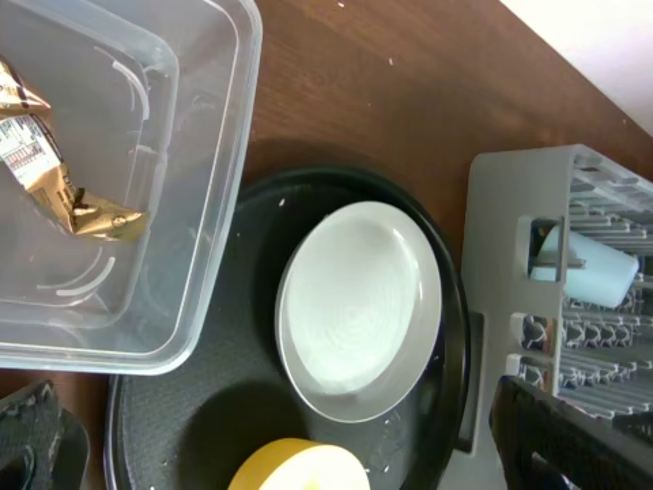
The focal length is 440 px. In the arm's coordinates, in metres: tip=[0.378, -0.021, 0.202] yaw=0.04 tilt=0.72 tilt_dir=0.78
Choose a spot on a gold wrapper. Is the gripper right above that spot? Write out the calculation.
Gold wrapper: pixel (11, 109)
Spot straight below the gripper: (94, 301)
Offset right in the image ≈ -0.046 m
Offset up in the image ≈ 0.100 m
Image right, in the arm's axes = (cos(yaw), sin(yaw)) = (cos(0.04), sin(0.04)) = (0.999, 0.040)
Image up, in the arm's axes = (-sin(yaw), cos(yaw)) = (-0.040, 0.999)
Move = offset right · image right + offset up · image up = -0.046 · (0.999, 0.040) + 0.100 · (-0.040, 0.999) = (-0.050, 0.098) m
New position = tip + move = (0.378, -0.021) + (-0.050, 0.098) = (0.328, 0.077) m
Distance to move = √((-0.050)² + 0.098²) = 0.110 m
Lined up (within 0.02 m)? 0.110 ≥ 0.02, so no
